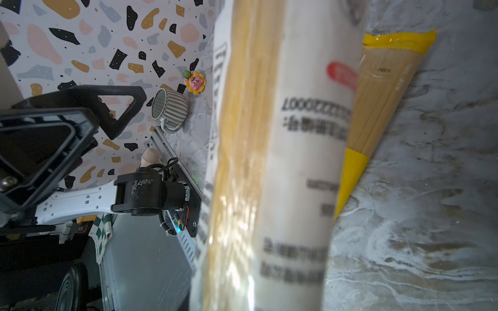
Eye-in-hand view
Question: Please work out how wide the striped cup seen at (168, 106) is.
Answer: 4.2 inches

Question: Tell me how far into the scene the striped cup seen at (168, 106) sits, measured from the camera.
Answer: 18.3 inches

